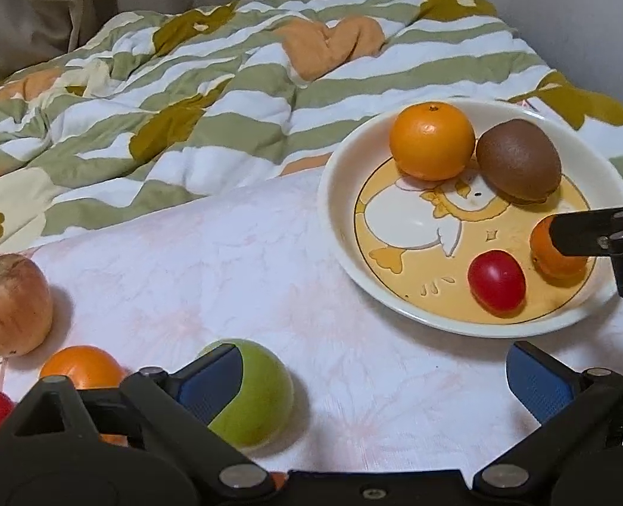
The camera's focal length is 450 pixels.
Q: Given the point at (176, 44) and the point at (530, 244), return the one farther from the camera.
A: The point at (176, 44)
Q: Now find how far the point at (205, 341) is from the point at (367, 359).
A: 3.7 in
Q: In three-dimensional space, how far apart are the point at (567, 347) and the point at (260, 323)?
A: 6.9 in
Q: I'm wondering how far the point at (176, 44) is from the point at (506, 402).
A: 41.1 in
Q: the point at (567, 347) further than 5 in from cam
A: Yes
